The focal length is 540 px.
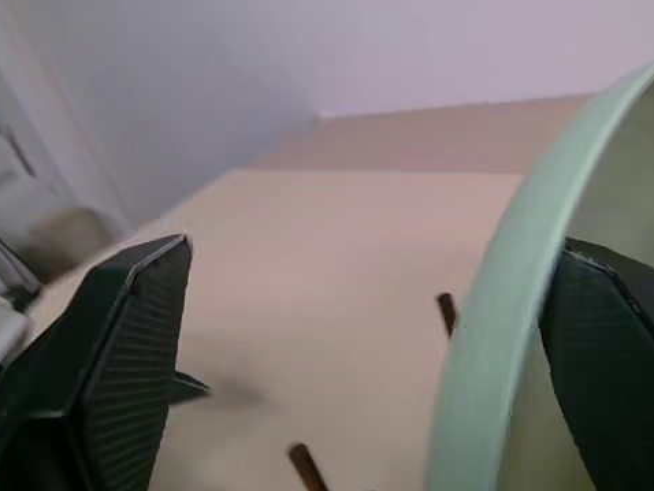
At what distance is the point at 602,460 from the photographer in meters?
0.077

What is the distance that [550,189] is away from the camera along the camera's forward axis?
3.58 inches

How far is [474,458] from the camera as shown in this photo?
0.079 metres

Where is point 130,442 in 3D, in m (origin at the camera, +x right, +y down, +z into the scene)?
(-0.026, 0.026, 0.071)

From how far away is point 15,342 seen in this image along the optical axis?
25.5cm

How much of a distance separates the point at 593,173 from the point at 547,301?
0.073 feet

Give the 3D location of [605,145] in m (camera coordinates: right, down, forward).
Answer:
(0.047, -0.017, 0.091)

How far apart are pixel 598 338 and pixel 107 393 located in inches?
2.59

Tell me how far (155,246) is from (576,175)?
71 millimetres

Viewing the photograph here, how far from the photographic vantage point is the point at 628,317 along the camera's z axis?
0.235 feet

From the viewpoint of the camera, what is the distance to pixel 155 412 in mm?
81

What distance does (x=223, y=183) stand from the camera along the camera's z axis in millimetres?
797

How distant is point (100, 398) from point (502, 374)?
5.5 centimetres

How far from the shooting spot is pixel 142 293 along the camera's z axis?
7.6 centimetres

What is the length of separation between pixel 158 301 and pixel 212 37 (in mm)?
870

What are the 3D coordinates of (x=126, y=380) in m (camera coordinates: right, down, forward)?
(-0.026, 0.017, 0.069)

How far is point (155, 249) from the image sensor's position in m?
0.088
